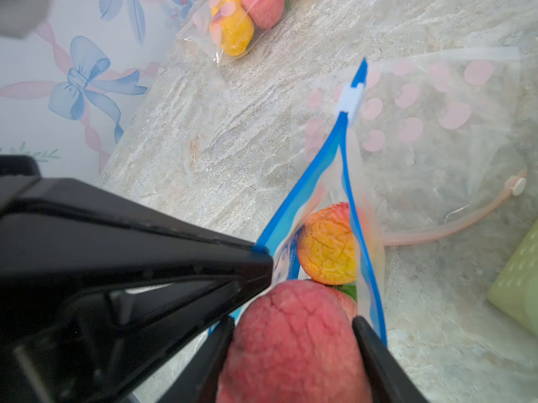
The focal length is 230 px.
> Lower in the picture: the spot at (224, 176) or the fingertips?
the fingertips
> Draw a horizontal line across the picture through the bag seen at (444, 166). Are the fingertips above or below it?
below
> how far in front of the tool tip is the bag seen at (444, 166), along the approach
172 millimeters
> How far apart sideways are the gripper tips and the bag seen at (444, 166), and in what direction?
right 158 millimeters
